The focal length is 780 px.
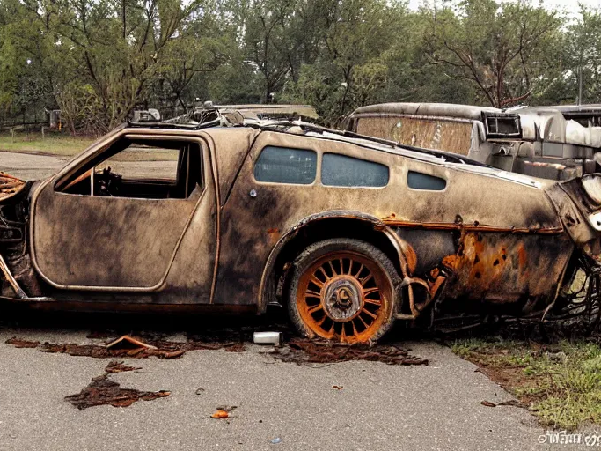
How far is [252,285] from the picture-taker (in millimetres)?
5334

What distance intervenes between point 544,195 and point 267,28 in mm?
41402

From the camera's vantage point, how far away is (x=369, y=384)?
4662mm

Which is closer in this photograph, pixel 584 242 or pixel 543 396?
pixel 543 396

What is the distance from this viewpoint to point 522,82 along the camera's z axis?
4203 centimetres

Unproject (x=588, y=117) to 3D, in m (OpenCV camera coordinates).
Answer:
(4.72, -1.77, 12.82)

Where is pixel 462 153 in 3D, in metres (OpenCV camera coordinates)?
(2.13, -0.94, 10.28)

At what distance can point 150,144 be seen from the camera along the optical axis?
5.67 m

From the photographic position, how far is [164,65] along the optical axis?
31426mm

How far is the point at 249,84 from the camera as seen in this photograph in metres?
48.0

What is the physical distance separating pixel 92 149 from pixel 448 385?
9.51 feet

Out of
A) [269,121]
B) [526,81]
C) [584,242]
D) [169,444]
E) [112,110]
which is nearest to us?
[169,444]

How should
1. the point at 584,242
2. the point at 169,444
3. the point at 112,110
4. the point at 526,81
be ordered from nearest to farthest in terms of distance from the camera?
the point at 169,444 < the point at 584,242 < the point at 112,110 < the point at 526,81

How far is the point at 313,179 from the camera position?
5.41 m

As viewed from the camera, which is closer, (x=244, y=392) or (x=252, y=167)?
(x=244, y=392)

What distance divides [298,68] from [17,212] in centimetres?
4187

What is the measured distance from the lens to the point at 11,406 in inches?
165

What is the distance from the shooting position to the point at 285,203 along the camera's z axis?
5359 mm

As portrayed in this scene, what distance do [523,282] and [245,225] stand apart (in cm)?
192

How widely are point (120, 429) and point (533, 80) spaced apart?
4045 cm

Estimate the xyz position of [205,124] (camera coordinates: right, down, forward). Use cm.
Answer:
(-71, -75, 584)

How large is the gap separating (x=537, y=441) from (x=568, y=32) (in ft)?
138
